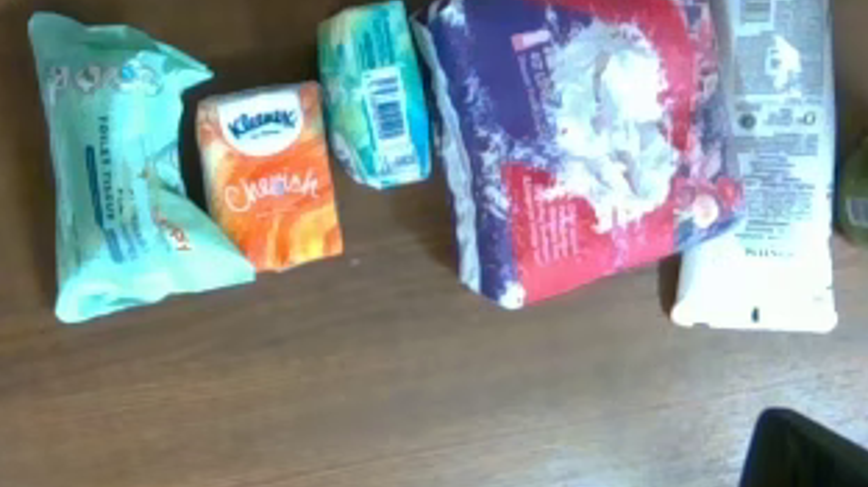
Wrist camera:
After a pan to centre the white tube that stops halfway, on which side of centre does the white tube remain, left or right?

Right.

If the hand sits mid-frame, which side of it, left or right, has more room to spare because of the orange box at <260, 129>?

Right.

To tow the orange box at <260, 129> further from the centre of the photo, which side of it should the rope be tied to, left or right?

Left.

